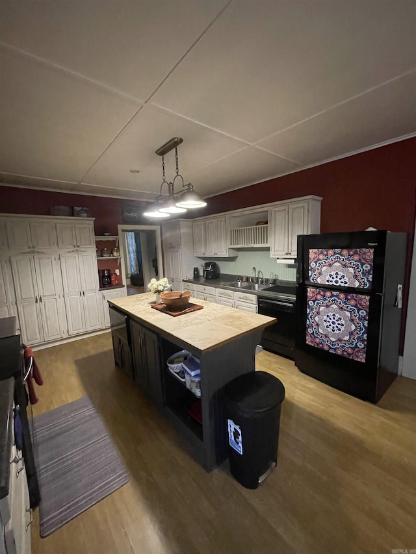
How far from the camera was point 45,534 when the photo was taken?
1.31 meters

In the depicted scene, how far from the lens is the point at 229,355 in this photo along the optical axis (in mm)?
1663

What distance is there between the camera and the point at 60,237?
3.79 m

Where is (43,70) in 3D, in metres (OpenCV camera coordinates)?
(-0.97, -1.22, 1.35)

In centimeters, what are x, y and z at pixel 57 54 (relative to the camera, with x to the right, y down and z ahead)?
(-82, -122, 125)

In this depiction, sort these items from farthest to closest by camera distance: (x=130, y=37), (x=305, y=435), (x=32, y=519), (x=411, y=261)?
(x=411, y=261)
(x=305, y=435)
(x=32, y=519)
(x=130, y=37)

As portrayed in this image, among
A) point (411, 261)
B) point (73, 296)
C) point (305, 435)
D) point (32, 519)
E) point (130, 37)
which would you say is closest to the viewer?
point (130, 37)

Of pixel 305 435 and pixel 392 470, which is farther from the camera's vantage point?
pixel 305 435

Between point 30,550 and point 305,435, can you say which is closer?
point 30,550

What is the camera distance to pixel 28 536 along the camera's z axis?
120 centimetres

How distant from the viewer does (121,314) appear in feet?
8.71

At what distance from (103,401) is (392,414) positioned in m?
2.86

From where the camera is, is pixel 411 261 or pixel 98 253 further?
pixel 98 253

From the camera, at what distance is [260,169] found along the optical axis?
3314 millimetres

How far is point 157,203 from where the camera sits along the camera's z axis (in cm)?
245

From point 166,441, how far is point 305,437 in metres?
1.17

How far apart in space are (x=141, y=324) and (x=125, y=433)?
0.95 meters

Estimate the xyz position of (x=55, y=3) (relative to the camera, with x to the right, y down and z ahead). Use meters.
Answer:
(-0.66, -1.18, 0.99)

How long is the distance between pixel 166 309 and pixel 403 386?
2732mm

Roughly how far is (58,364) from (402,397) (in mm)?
4237

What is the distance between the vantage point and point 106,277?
14.6 feet

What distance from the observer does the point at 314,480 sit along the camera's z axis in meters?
1.56

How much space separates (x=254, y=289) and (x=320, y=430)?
2197 millimetres
